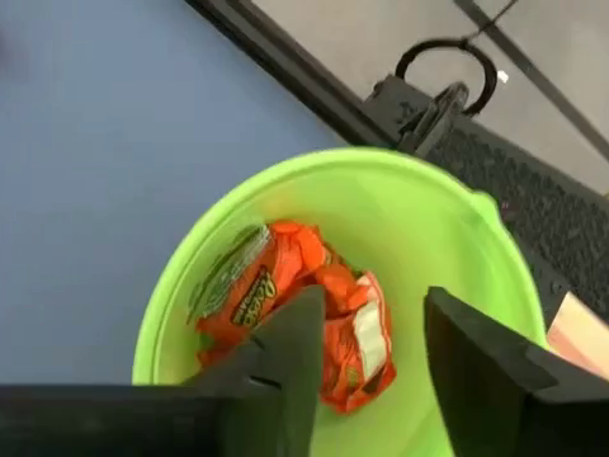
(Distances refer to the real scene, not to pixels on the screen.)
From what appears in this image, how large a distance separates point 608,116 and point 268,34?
178.6cm

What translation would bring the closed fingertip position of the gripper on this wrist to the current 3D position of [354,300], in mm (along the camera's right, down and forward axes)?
(5, 16, 94)

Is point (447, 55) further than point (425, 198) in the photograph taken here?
Yes

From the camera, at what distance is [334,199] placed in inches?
7.00

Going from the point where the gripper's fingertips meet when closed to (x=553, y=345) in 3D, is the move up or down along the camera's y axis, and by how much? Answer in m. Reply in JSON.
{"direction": "down", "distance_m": 0.069}

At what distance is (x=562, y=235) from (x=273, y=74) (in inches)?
24.47

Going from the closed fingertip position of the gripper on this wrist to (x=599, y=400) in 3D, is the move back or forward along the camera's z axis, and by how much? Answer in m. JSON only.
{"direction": "back", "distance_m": 0.065}

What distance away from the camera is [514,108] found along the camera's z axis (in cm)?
138.9

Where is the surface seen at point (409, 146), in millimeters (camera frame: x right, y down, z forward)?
(65, -51, 249)

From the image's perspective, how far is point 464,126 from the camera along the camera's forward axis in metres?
0.638

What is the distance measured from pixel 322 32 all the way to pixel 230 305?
3.970 ft

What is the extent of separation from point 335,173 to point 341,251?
7.6 centimetres

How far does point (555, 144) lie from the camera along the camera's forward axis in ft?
4.641

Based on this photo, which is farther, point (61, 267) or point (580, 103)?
point (580, 103)

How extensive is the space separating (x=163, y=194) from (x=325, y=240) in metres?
0.094

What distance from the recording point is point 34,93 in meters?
0.224

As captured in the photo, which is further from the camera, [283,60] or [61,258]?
[283,60]

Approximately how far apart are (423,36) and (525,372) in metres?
1.470

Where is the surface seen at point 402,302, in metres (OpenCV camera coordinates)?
(0.053, 0.040, 0.217)

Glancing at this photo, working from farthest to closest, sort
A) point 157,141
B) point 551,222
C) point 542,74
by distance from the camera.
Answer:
point 542,74 → point 551,222 → point 157,141

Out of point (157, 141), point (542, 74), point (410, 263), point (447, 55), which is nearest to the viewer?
point (410, 263)

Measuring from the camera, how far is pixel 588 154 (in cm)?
145.3

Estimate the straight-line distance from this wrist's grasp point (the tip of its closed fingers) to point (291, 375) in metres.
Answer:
0.050

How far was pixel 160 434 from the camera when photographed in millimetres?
36

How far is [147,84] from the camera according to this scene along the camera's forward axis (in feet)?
0.784

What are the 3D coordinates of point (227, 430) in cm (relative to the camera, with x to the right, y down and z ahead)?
(-0.7, 1.8, 3.7)

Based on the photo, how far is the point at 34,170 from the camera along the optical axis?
21.9 cm
